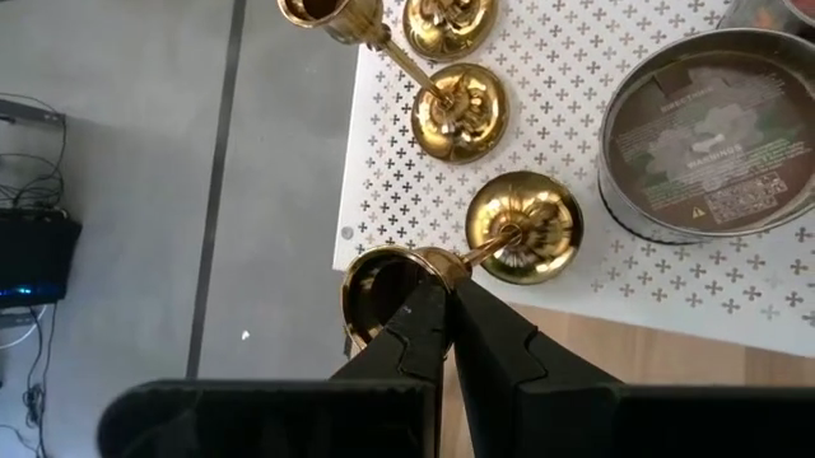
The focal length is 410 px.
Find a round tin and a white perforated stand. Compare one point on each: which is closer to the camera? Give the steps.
Round tin: at (709, 134), depth ≈ 15.8 cm
White perforated stand: at (588, 275), depth ≈ 23.8 cm
Comparison: 15.8 < 23.8
Closer: round tin
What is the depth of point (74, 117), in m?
2.297
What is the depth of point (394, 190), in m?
0.293
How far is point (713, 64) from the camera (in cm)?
15.7
